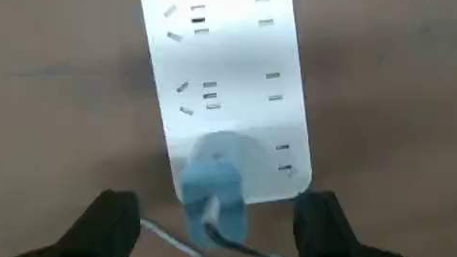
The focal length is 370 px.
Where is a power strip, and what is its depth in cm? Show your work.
Position in the image: (220, 47)
Endpoints: (150, 52), (296, 28)
Size in pixels = √((296 - 150)² + (52 - 28)²) = 148 px
Real size ≈ 8.1 cm
Distance = focal length · real size / size in pixels = 370 · 8.1 / 148 = 20.2 cm
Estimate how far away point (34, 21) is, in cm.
22.0
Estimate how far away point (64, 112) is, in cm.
22.9
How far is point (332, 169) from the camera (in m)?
0.24
